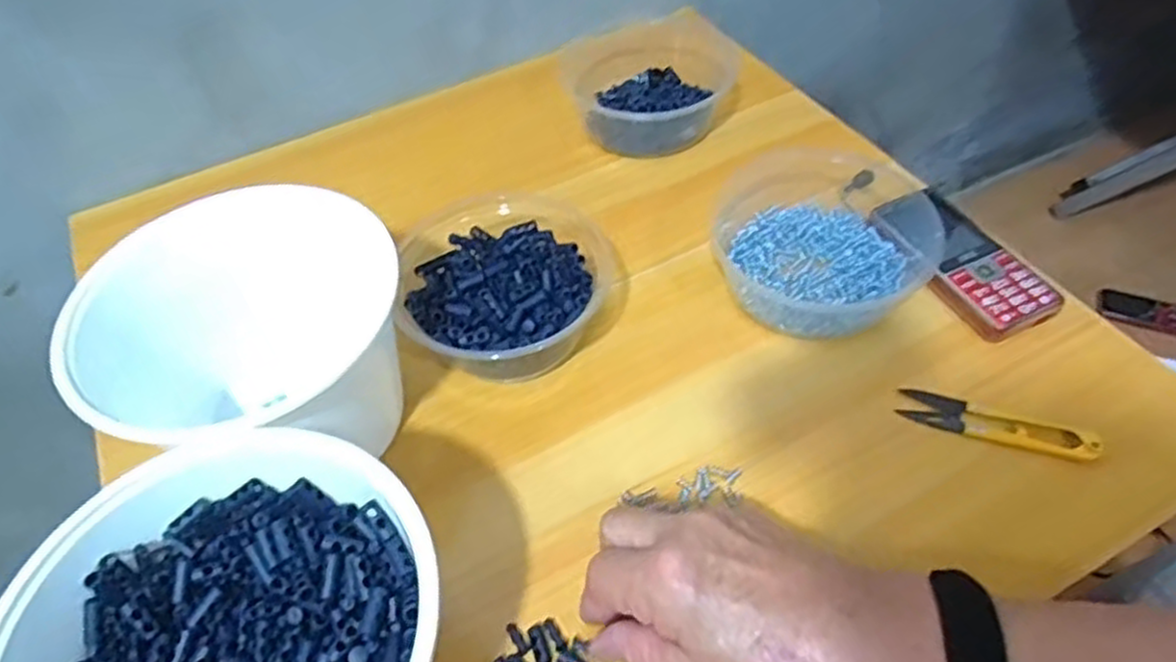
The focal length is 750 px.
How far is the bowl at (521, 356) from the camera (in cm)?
49.8
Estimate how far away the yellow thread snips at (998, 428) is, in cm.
43.7
